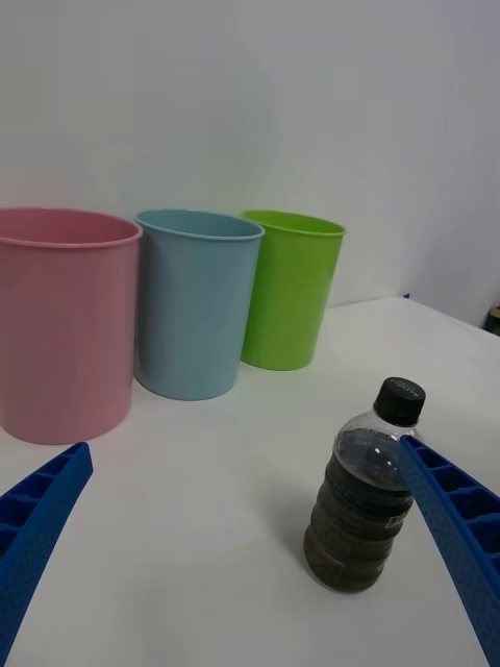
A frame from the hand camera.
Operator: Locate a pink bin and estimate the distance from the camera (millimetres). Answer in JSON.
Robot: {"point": [63, 323], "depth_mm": 385}
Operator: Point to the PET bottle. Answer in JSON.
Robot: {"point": [364, 501]}
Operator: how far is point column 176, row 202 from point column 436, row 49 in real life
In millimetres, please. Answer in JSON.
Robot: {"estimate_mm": 604}
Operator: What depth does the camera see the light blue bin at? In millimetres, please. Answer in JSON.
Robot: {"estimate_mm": 487}
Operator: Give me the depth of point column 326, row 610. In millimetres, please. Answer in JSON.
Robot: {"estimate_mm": 317}
